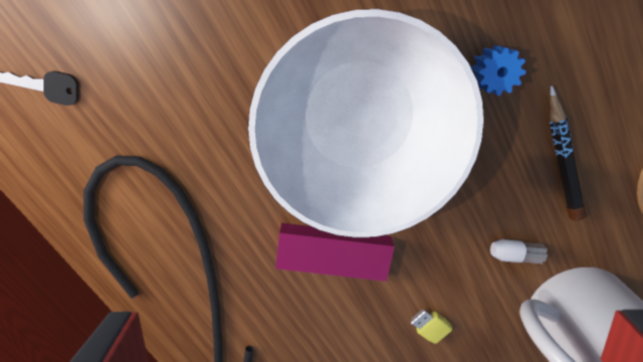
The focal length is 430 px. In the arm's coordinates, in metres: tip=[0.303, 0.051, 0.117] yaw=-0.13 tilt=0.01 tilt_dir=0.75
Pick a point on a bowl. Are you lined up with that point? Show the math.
Bowl: pixel (366, 123)
Going straight down, the gripper lands at: (337, 113)
Offset right in the image ~ 0.017 m
Offset up in the image ~ -0.006 m
Image right, in the arm's axes = (cos(yaw), sin(yaw)) = (cos(-0.13), sin(-0.13)) = (0.992, -0.130)
Image up, in the arm's axes = (-sin(yaw), cos(yaw)) = (0.130, 0.992)
Move = offset right * image right + offset up * image up = 0.017 * (0.992, -0.130) + (-0.006) * (0.130, 0.992) = (0.016, -0.008) m
Goal = tip + move = (0.303, 0.051) + (0.016, -0.008) = (0.319, 0.043) m
Length of the move = sqrt(0.016**2 + (-0.008)**2) = 0.018 m
Lined up (within 0.02 m)? 0.018 < 0.02, so yes
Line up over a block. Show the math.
Block: pixel (334, 252)
Going straight down, the gripper lands at: (337, 113)
Offset right in the image ~ -0.002 m
Offset up in the image ~ -0.091 m
Image right, in the arm's axes = (cos(yaw), sin(yaw)) = (cos(-0.13), sin(-0.13)) = (0.992, -0.130)
Image up, in the arm's axes = (-sin(yaw), cos(yaw)) = (0.130, 0.992)
Move = offset right * image right + offset up * image up = -0.002 * (0.992, -0.130) + (-0.091) * (0.130, 0.992) = (-0.014, -0.090) m
Goal = tip + move = (0.303, 0.051) + (-0.014, -0.090) = (0.289, -0.039) m
Length of the move = sqrt((-0.014)**2 + (-0.090)**2) = 0.091 m
Lined up already (within 0.02 m)? 0.091 >= 0.02, so no
